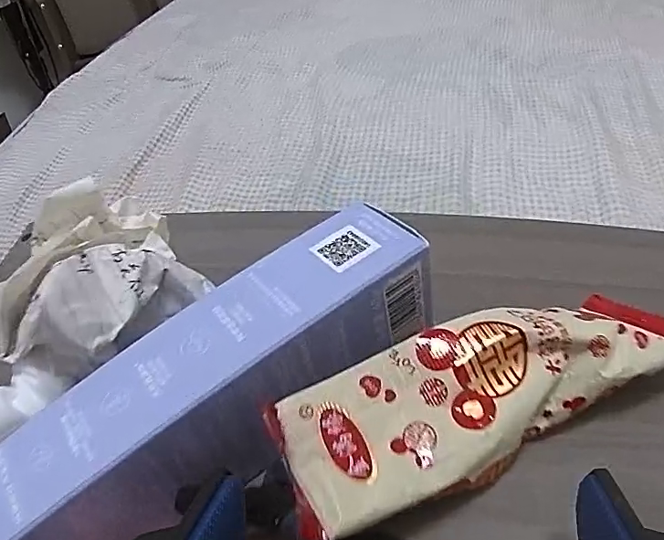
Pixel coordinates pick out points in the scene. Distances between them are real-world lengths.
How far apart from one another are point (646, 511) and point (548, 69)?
51.8 cm

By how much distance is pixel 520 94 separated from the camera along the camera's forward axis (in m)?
0.501

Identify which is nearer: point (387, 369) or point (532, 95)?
point (387, 369)

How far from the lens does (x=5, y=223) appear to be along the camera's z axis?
49.8 centimetres

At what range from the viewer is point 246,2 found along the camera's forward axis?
88.3cm

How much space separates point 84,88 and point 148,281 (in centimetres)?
69.0

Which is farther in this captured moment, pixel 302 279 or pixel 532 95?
pixel 532 95

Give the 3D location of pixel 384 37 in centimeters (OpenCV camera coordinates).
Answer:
(5.6, -28.6, 64.8)

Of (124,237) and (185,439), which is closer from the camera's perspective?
(185,439)

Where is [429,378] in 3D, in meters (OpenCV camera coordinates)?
(0.025, 0.027, 0.139)

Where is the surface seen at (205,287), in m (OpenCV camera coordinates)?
(-0.042, 0.005, 0.185)

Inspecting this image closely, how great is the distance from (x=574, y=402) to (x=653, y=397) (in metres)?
0.034

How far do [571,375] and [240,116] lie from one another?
466mm

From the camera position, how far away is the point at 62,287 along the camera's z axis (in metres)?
0.152

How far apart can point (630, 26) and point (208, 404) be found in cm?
75.9

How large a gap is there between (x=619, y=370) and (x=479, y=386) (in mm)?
41

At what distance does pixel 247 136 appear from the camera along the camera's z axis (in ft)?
1.669

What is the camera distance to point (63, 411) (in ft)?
0.443

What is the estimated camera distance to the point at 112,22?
116.7 centimetres

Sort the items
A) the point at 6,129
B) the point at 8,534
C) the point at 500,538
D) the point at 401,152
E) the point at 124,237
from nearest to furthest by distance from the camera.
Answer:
the point at 8,534
the point at 500,538
the point at 124,237
the point at 401,152
the point at 6,129

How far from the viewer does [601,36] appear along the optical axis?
61.0 centimetres

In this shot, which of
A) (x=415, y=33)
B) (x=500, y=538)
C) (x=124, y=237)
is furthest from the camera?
(x=415, y=33)

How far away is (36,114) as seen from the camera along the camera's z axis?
27.83 inches
